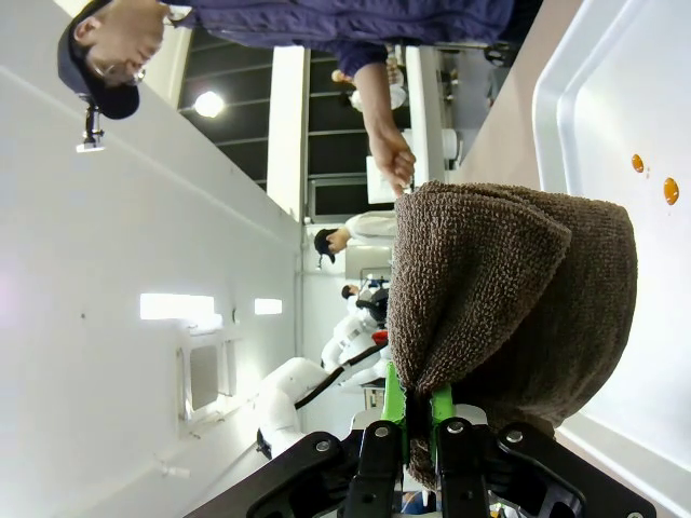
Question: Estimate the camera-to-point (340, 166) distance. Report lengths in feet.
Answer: approx. 20 feet

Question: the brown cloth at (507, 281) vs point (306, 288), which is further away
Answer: point (306, 288)

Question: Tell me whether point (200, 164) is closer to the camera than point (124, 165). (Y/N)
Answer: N

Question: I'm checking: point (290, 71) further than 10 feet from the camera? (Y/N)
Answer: Y

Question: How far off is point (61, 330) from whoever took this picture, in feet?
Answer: approx. 5 feet

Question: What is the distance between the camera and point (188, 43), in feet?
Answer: approx. 19 feet

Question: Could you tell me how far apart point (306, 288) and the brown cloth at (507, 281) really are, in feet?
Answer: approx. 18 feet

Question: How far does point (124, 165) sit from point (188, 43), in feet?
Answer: approx. 17 feet

